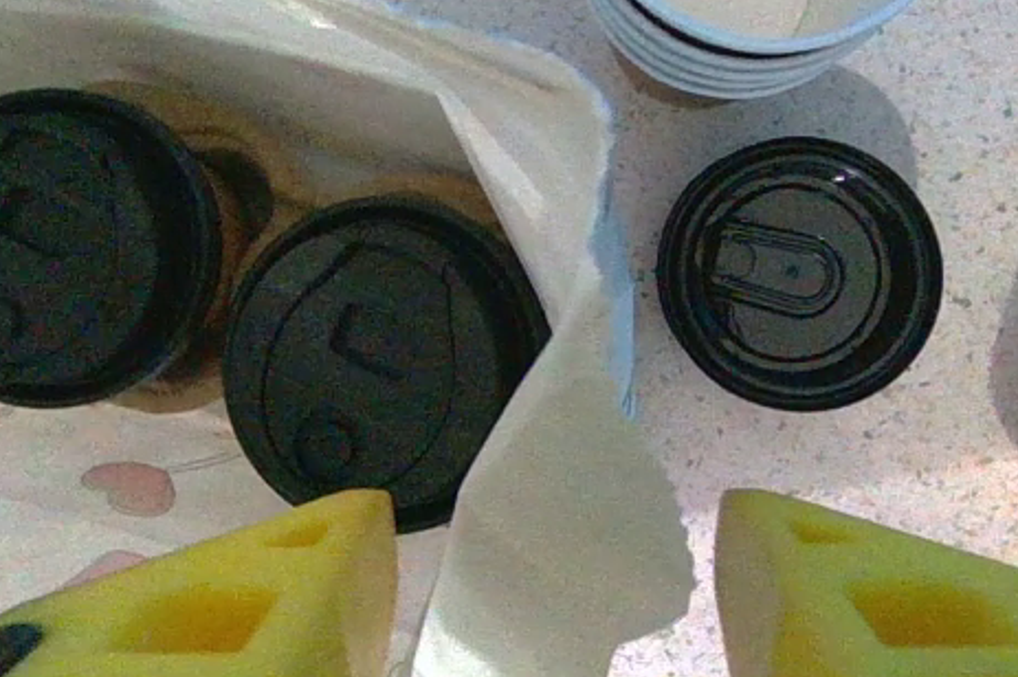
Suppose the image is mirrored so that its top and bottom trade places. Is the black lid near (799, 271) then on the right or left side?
right
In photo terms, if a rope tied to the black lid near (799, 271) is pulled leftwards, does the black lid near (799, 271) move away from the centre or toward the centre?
toward the centre
